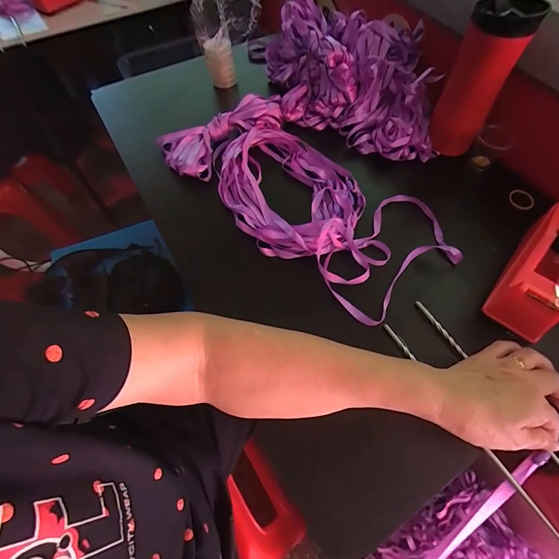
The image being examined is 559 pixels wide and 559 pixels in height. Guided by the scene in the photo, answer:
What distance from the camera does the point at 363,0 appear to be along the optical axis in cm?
89.2

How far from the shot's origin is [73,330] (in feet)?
0.74

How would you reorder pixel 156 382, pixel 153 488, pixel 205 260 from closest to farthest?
pixel 156 382, pixel 153 488, pixel 205 260

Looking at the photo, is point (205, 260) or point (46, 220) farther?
point (46, 220)

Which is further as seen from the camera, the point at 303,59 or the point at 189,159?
the point at 303,59

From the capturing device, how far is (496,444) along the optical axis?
0.891 ft

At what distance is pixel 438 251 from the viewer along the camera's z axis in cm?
40.5

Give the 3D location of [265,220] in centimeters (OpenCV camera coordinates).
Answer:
(-1.8, -8.0, 43.5)

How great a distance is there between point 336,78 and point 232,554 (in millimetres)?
700

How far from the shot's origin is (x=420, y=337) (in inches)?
14.09

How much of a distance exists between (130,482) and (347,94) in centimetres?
57.3

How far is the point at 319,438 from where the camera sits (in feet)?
1.56

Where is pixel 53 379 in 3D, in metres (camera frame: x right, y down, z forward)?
(-0.141, 0.062, 0.214)

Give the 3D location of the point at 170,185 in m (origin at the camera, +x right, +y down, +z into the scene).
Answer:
(-0.192, -0.168, 0.578)

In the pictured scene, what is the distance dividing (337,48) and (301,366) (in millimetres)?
467

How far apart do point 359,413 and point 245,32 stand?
63.7 centimetres

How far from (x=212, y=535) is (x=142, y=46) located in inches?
49.84

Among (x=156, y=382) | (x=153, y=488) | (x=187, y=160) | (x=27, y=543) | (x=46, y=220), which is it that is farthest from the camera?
(x=46, y=220)

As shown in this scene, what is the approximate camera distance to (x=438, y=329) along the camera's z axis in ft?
1.17

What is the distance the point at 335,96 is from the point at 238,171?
21.0 centimetres

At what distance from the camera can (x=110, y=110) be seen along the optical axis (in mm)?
716

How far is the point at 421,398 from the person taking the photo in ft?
0.90

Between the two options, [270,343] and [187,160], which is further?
[187,160]
